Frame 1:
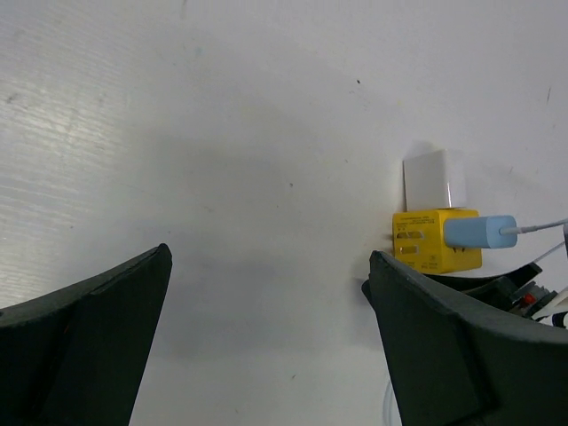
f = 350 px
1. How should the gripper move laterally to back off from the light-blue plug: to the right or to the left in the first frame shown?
left
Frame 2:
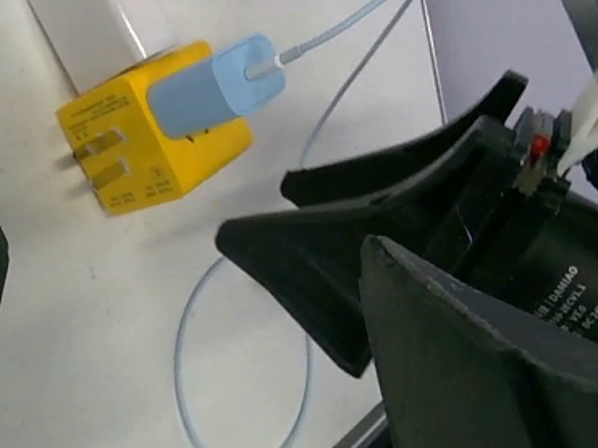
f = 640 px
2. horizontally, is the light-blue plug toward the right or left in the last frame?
left
